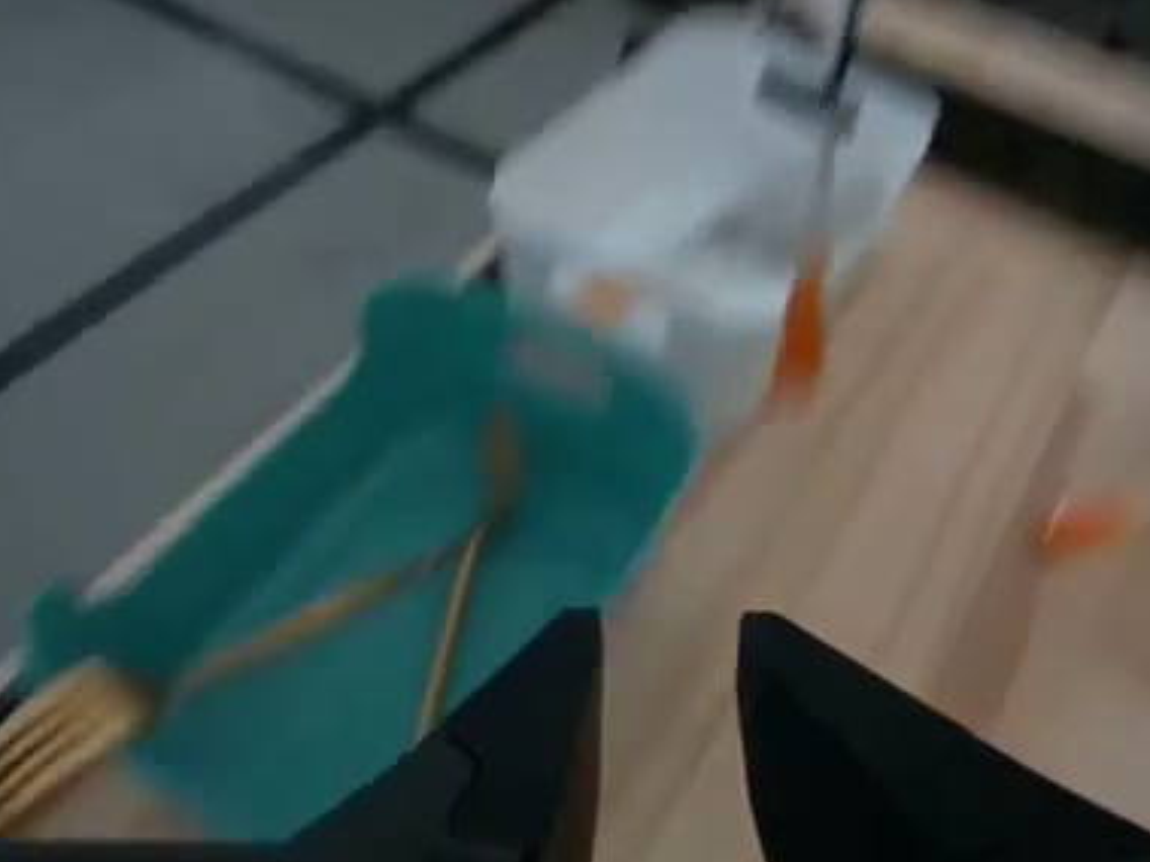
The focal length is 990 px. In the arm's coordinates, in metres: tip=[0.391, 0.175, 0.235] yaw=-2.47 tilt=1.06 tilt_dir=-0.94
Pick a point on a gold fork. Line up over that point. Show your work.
Gold fork: at (89, 711)
Going straight down, the gripper lands: below the image
Gap right in the image ≈ -0.138 m
Gap up in the image ≈ 0.072 m
Image right, in the arm's axes = (cos(yaw), sin(yaw)) = (cos(-2.47), sin(-2.47)) = (-0.783, -0.622)
Image up, in the arm's axes = (-sin(yaw), cos(yaw)) = (0.622, -0.783)
Move = gap right * image right + gap up * image up = -0.138 * (-0.783, -0.622) + 0.072 * (0.622, -0.783) = (0.153, 0.029) m
Target = tip + move = (0.391, 0.175) + (0.153, 0.029) = (0.544, 0.204) m
Distance to move = sqrt(0.153^2 + 0.029^2) = 0.156 m
Lined up already (within 0.02 m)? 0.156 >= 0.02, so no
